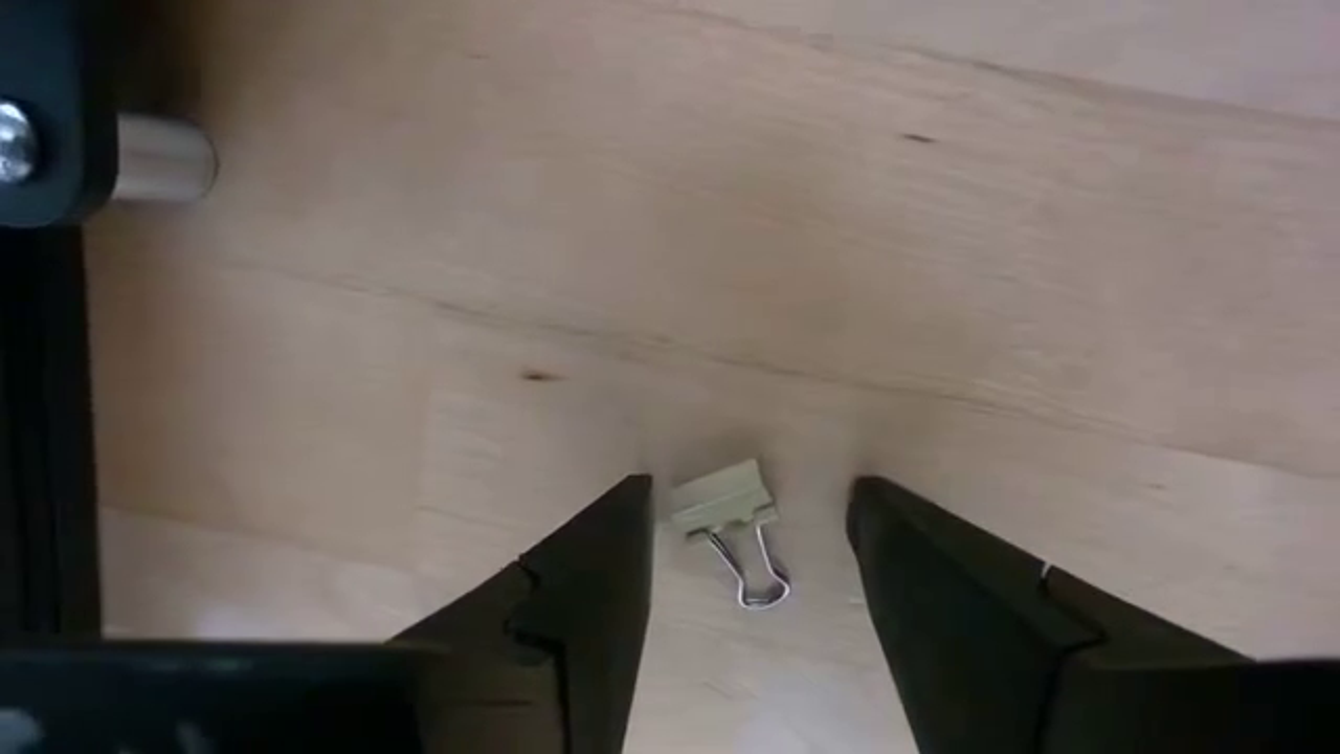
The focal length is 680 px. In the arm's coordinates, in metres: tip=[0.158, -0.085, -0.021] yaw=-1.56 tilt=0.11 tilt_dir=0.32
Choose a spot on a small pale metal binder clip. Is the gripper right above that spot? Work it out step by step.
Small pale metal binder clip: pixel (733, 526)
Where the gripper would land: (738, 501)
Offset right in the picture ≈ -0.001 m
Offset up in the picture ≈ -0.003 m
Picture right, in the arm's axes = (cos(yaw), sin(yaw)) = (cos(-1.56), sin(-1.56)) = (0.011, -1.000)
Picture up, in the arm's axes = (-sin(yaw), cos(yaw)) = (1.000, 0.011)
Move = offset right * picture right + offset up * picture up = -0.001 * (0.011, -1.000) + (-0.003) * (1.000, 0.011) = (-0.003, 0.001) m
New position = tip + move = (0.158, -0.085) + (-0.003, 0.001) = (0.155, -0.084) m
Length of the move = sqrt((-0.003)^2 + 0.001^2) = 0.003 m
Lined up (within 0.02 m)? 0.003 < 0.02, so yes
